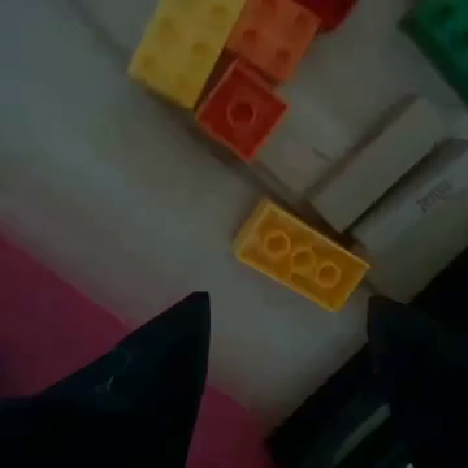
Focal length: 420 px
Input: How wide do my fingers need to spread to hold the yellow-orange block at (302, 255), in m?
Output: roughly 0.032m
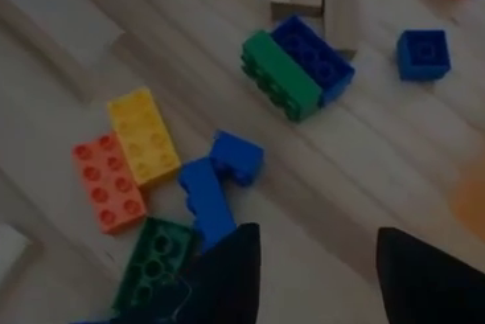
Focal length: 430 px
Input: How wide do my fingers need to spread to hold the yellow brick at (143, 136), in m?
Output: roughly 0.033m
